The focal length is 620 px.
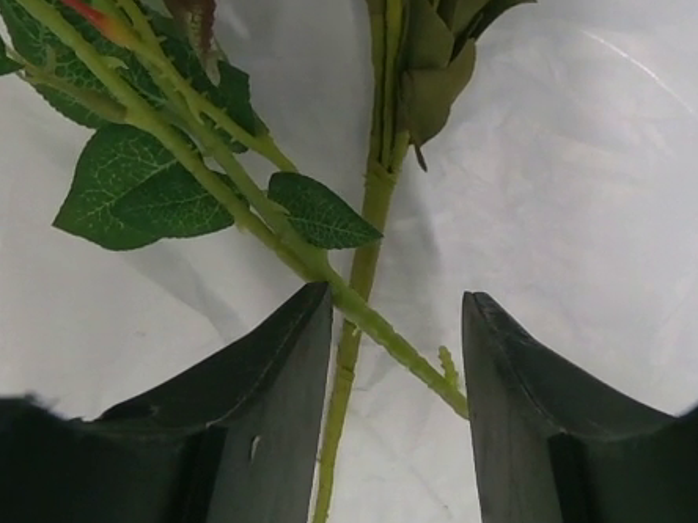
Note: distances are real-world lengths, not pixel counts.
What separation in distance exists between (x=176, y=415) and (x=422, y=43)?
0.10 m

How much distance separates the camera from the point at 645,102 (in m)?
0.16

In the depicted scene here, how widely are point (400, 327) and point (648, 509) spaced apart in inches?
5.66

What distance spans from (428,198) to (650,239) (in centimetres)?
6.7

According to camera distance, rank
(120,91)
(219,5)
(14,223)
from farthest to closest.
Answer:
(14,223), (219,5), (120,91)

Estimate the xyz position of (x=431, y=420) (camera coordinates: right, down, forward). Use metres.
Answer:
(0.027, 0.050, 0.197)

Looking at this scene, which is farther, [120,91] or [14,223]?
[14,223]

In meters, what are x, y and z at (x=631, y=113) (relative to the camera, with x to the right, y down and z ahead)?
(0.079, -0.041, 0.163)

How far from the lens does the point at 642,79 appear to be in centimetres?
16.0

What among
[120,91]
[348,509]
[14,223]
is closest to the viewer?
[120,91]

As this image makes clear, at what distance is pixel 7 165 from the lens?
0.579 feet

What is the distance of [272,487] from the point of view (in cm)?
9.0

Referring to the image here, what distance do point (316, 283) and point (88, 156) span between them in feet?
0.20

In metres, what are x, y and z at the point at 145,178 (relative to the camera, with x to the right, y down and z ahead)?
(-0.047, -0.020, 0.148)

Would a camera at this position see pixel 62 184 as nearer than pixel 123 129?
No

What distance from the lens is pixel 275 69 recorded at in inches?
6.45

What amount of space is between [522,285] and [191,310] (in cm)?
9.9

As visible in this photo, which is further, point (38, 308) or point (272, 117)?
point (38, 308)

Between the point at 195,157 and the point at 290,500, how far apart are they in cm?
7.8

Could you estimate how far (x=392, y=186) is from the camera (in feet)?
0.55

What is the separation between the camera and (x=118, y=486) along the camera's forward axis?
0.163 feet

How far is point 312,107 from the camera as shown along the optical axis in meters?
0.17

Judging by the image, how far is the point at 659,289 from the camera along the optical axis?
0.18 m
